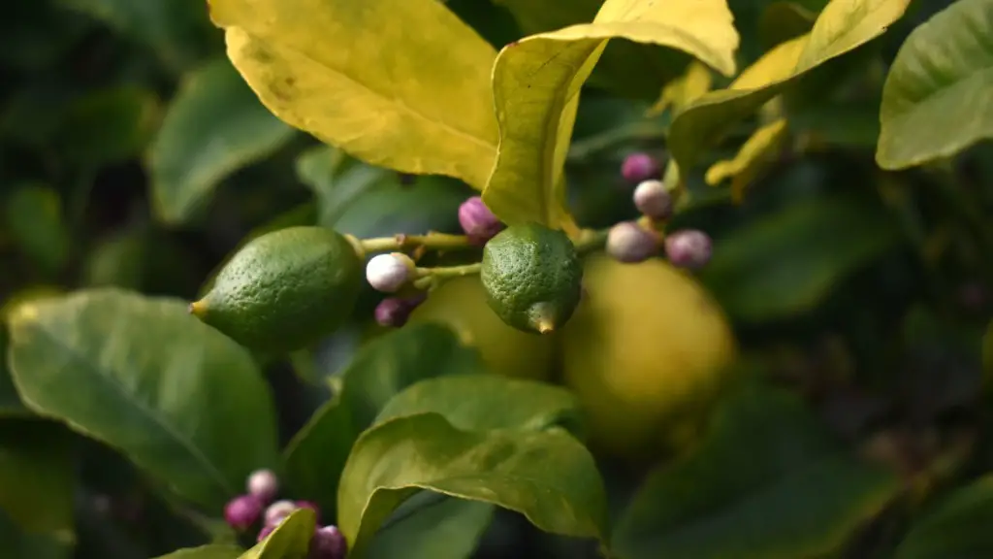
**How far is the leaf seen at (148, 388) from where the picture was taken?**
Approx. 35.2 centimetres.

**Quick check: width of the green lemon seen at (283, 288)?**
Approx. 2.4 centimetres.

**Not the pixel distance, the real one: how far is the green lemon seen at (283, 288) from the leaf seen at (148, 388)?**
Approx. 7.7 centimetres.

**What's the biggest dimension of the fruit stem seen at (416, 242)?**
Approx. 2.4 centimetres.

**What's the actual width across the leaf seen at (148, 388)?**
Approx. 3.8 centimetres.

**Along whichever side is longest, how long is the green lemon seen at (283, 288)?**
Approx. 3.4 centimetres.

